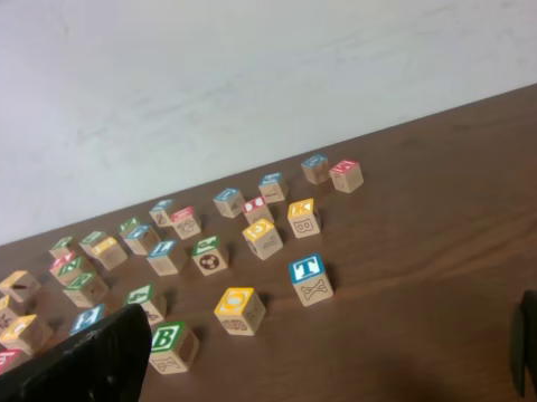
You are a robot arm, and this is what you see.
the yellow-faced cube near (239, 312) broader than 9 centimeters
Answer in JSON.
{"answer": false}
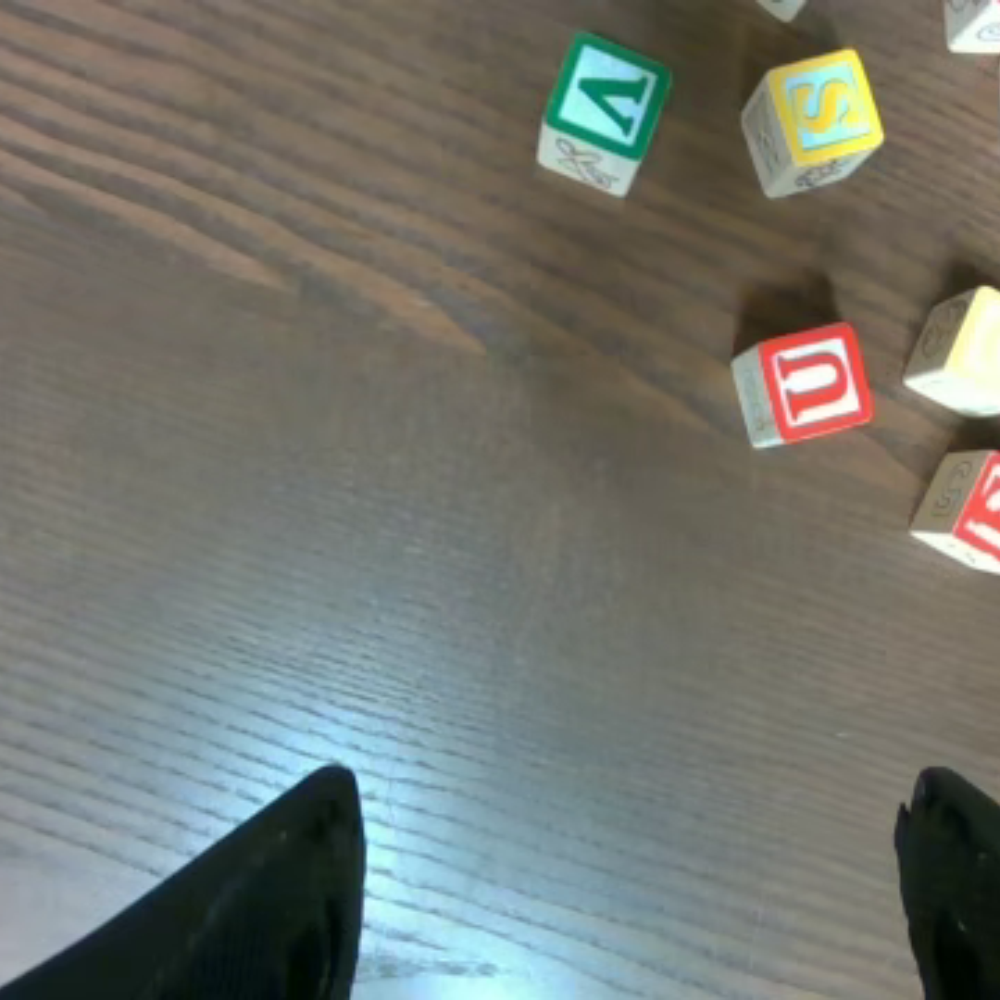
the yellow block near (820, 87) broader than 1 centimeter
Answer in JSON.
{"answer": true}
